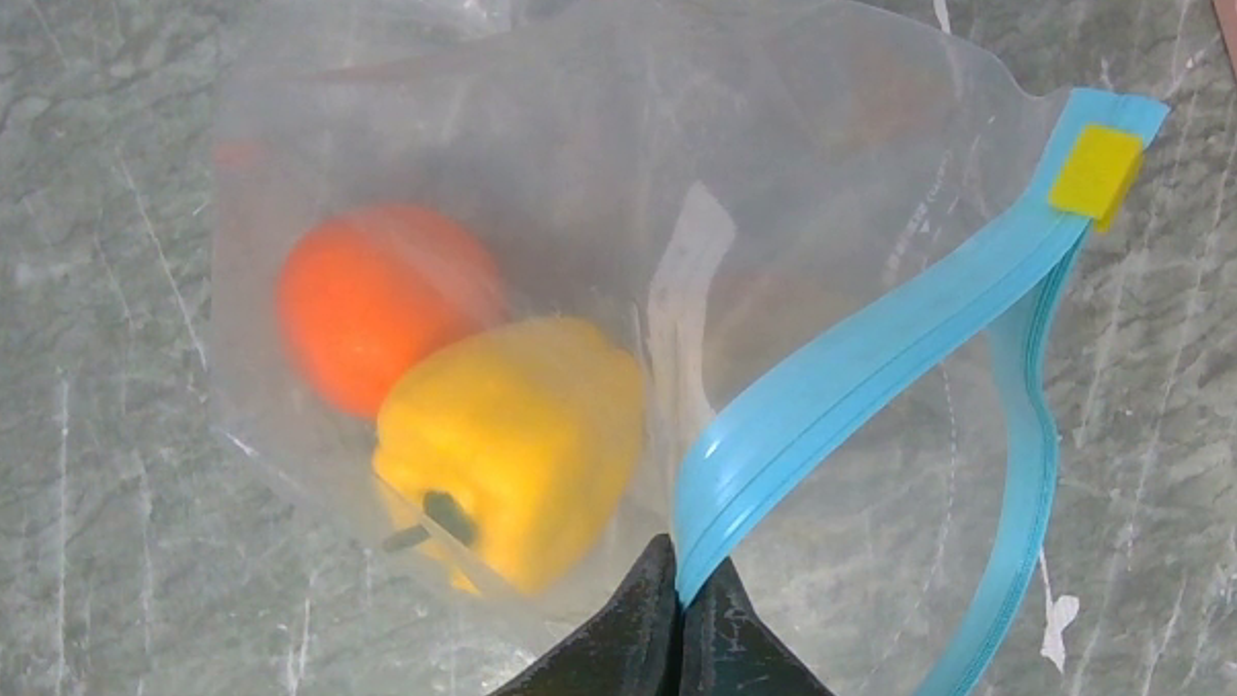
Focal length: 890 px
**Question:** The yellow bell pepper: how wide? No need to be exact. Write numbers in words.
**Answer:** eight centimetres

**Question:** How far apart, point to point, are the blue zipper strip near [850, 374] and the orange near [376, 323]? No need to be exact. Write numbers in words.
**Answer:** twenty-one centimetres

